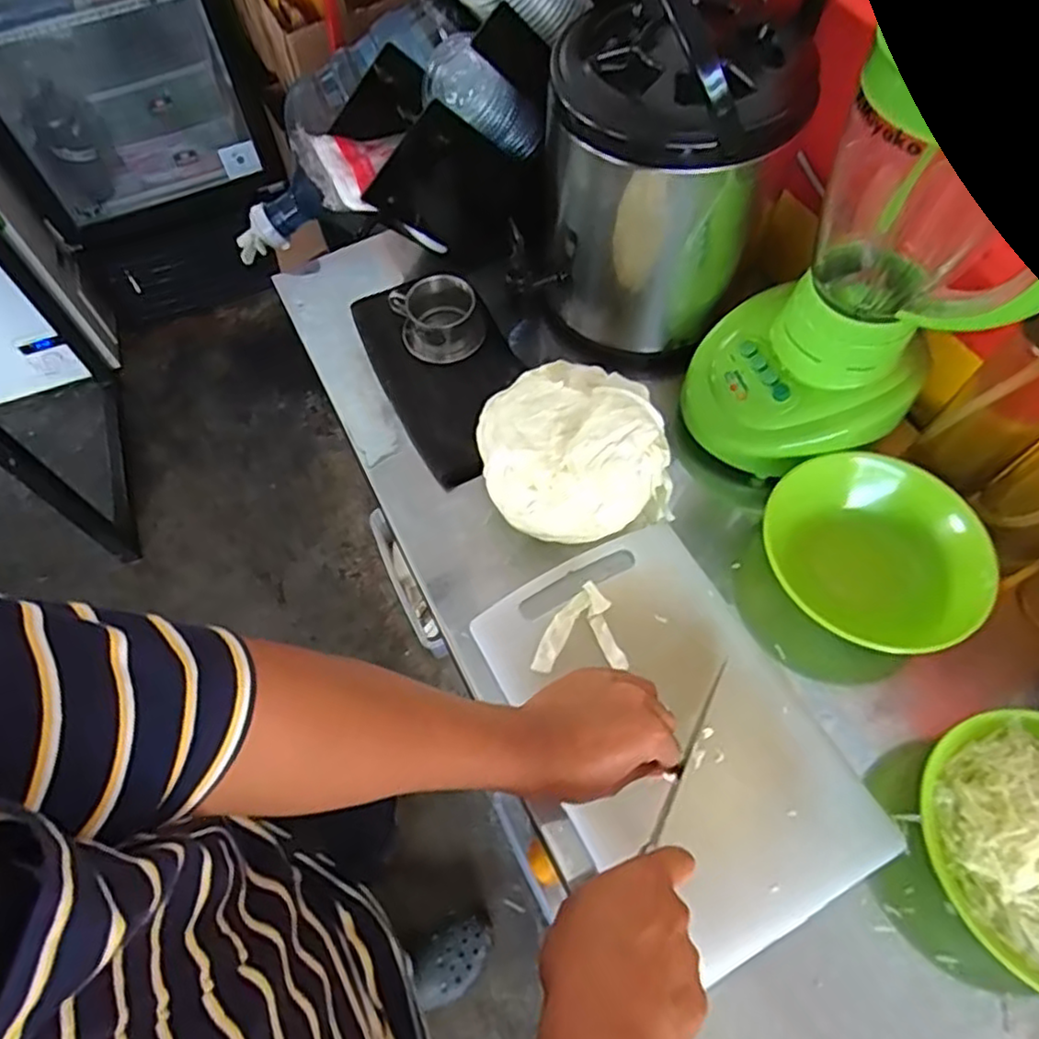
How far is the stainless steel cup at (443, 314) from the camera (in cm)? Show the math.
Endpoints: (426, 276), (457, 363)
Real span ~ 10.1 cm
Span in pixels = sqrt((457 - 426)**2 + (363 - 276)**2) = 92 px
Focal length ~ 690 px
Depth = focal length * real span / span in pixels = 690 * 10.1 / 92 = 75.8 cm
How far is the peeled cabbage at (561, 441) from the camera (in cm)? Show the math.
Endpoints: (478, 452), (670, 452)
Real span ~ 17.5 cm
Span in pixels = 670 - 478 = 192 px
Depth = focal length * real span / span in pixels = 690 * 17.5 / 192 = 62.9 cm
